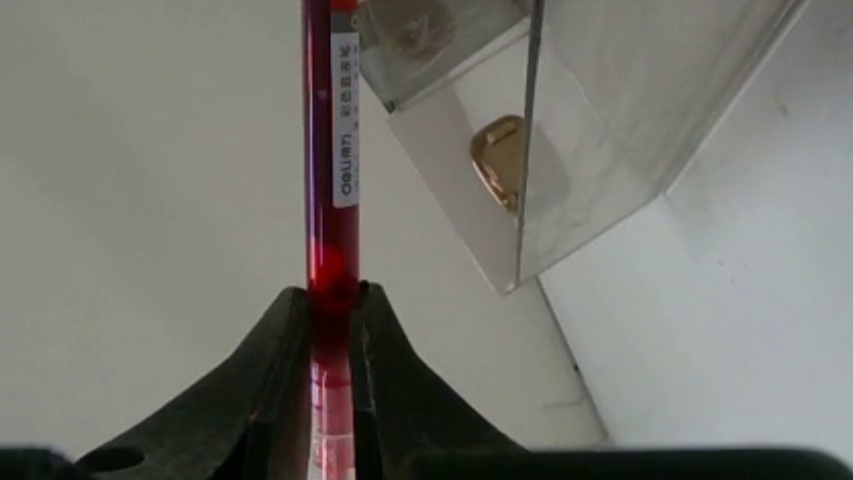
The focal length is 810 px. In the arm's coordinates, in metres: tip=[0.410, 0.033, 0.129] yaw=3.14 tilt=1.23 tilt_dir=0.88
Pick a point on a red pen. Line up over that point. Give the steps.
Red pen: at (329, 45)
Going straight down, the gripper lands at: (823, 22)
Error right in the image ≈ -0.038 m
Error up in the image ≈ 0.027 m (measured in the arm's xy plane; from this camera angle, the point appears below the landing spot)
Image right, in the arm's axes = (cos(yaw), sin(yaw)) = (cos(3.14), sin(3.14)) = (-1.000, 0.002)
Image up, in the arm's axes = (-sin(yaw), cos(yaw)) = (-0.002, -1.000)
Move = error right × image right + error up × image up = -0.038 × (-1.000, 0.002) + 0.027 × (-0.002, -1.000) = (0.038, -0.027) m
New position = tip + move = (0.410, 0.033) + (0.038, -0.027) = (0.448, 0.006) m
Length of the move = √(0.038² + (-0.027)²) = 0.047 m
Lined up before the move (within 0.02 m)? 0.047 ≥ 0.02, so no
